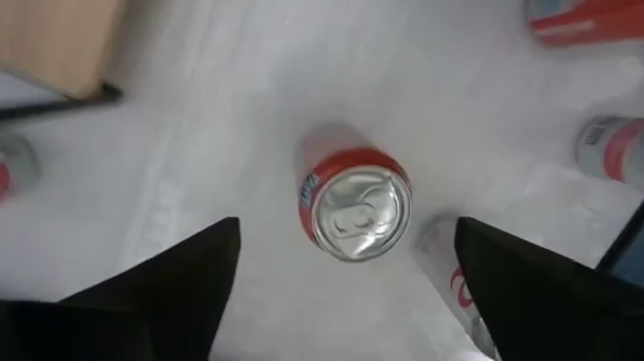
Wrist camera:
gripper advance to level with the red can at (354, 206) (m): 0.056
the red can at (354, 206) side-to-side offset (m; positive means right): +0.010
